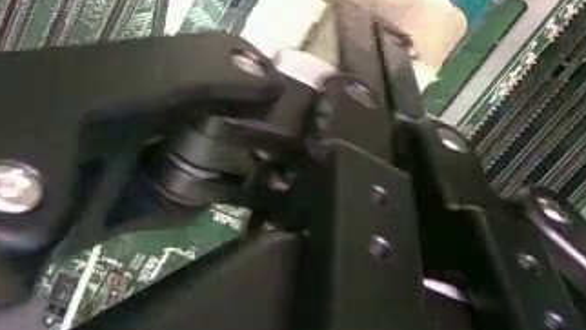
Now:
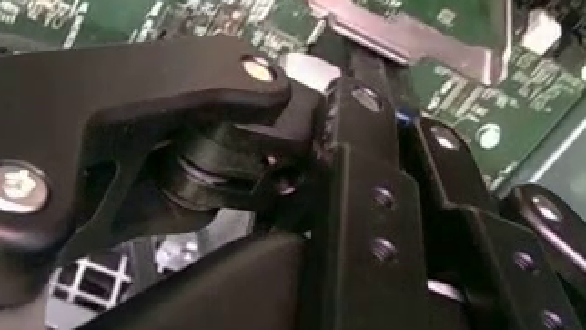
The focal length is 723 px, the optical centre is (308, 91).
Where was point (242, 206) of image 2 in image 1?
on the gripper
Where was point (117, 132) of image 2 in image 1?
on the gripper
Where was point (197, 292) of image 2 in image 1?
on the gripper
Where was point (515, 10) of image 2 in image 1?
hidden
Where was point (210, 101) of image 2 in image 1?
on the gripper
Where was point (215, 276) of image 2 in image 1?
on the gripper
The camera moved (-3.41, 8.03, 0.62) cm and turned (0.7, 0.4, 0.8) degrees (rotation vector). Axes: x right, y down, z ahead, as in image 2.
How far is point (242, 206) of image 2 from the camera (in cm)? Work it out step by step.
Same point in image 1: it moves with the camera, so can't triangulate
Depth by eye ~ 11.5 cm
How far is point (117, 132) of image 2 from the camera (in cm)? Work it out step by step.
Same point in image 1: it moves with the camera, so can't triangulate
Depth by eye ~ 8.9 cm
